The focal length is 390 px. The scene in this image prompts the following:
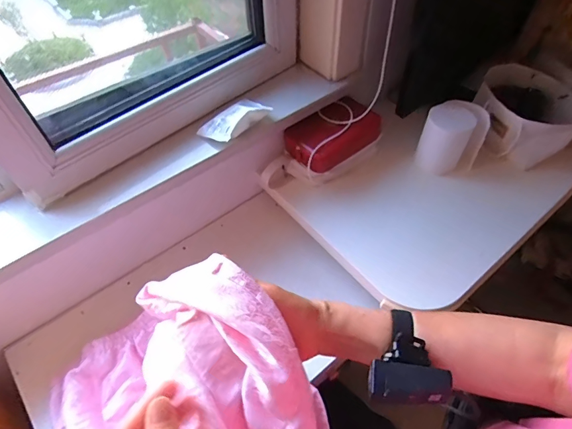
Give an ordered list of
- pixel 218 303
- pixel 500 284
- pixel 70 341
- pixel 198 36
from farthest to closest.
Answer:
pixel 198 36, pixel 500 284, pixel 70 341, pixel 218 303

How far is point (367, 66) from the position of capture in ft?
3.043

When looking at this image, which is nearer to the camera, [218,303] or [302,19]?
[218,303]

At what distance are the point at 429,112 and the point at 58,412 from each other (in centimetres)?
84.3

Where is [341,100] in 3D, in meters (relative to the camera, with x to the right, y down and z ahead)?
(0.120, -0.247, 0.830)

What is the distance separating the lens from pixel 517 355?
0.339m

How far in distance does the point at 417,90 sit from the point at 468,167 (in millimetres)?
311

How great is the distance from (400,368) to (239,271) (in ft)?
0.545

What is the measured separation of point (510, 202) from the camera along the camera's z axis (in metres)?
0.870

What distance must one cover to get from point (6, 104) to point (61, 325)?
0.410 meters

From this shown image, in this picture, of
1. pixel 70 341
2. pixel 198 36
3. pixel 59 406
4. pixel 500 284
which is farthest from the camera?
pixel 198 36

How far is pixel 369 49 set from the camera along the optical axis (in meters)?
0.882

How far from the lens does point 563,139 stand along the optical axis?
75.2cm

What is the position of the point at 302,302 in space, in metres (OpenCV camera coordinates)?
(0.016, 0.084, 0.368)

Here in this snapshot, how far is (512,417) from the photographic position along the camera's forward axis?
38.7 centimetres

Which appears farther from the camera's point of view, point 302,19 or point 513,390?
point 302,19

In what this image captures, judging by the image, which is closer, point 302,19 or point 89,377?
point 89,377

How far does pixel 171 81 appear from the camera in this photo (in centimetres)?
76.0

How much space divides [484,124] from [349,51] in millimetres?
365

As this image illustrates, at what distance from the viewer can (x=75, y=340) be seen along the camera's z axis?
2.388 feet

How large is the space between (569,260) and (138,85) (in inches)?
44.18

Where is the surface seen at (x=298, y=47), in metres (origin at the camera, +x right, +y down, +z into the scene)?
(0.029, -0.359, 0.832)

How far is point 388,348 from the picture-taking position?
1.194ft
